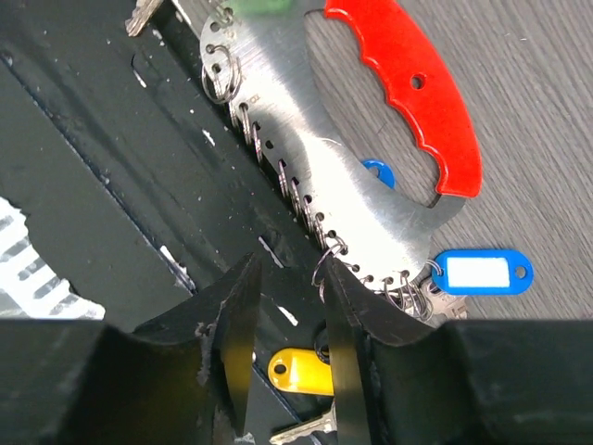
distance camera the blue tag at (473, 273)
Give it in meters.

Its depth is about 0.176 m.

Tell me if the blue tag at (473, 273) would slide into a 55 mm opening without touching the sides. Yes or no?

Yes.

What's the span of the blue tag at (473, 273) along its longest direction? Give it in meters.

0.050 m or so.

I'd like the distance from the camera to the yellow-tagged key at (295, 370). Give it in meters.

It's about 0.178 m away.

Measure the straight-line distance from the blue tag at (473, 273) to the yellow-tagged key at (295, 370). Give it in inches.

Close to 3.9 in.

